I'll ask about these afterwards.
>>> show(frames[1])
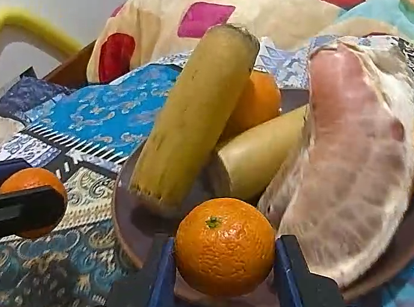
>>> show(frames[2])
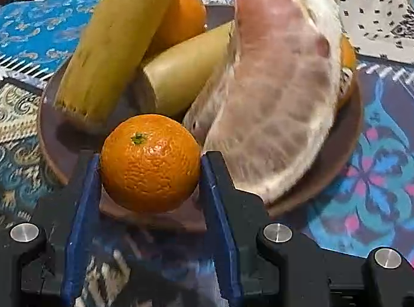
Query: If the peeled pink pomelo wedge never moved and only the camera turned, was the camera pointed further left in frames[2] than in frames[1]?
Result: no
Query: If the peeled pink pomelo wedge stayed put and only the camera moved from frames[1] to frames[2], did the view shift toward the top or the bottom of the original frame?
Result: the bottom
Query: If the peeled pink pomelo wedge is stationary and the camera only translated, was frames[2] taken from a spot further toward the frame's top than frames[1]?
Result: no
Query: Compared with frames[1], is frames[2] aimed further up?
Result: no
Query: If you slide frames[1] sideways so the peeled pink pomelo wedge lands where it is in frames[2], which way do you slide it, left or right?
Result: left
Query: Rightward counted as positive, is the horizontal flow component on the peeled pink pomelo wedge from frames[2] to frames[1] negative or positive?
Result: positive
